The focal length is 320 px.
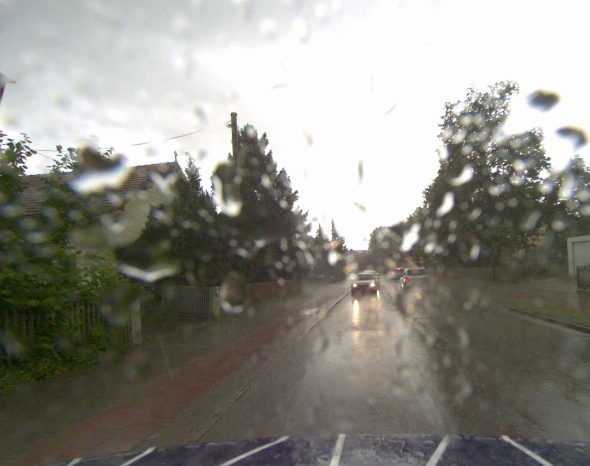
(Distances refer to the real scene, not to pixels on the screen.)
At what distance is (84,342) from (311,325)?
5.61m

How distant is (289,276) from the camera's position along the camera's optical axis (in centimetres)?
2429

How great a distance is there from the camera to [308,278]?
26124 millimetres

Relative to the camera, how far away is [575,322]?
6.96m

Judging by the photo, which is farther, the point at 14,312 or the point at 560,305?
the point at 560,305

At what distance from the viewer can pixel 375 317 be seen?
35.1 ft

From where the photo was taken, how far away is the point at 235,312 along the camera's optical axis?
1240cm

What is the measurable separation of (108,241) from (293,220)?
10.5m

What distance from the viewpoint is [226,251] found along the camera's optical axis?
12.0 metres

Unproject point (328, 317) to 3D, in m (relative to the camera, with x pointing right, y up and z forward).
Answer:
(1.27, -3.05, 11.06)

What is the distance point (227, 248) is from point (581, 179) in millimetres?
23256

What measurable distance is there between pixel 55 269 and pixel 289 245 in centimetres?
1553

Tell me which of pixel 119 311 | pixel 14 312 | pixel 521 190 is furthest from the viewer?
pixel 521 190

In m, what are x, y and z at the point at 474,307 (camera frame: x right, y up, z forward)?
(7.18, -2.93, 11.45)

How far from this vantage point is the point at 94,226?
6.51 m

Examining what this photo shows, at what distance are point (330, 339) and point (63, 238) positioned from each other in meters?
5.63

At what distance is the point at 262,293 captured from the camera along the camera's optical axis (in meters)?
15.7

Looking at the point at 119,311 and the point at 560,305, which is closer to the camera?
the point at 119,311

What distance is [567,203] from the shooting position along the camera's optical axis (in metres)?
19.7

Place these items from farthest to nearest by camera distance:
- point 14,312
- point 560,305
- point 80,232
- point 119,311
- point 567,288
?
point 567,288 → point 560,305 → point 119,311 → point 80,232 → point 14,312

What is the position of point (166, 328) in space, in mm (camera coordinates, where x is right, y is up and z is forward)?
(-3808, -2951, 10026)

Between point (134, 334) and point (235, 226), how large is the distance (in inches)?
251

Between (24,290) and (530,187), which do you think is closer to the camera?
(24,290)
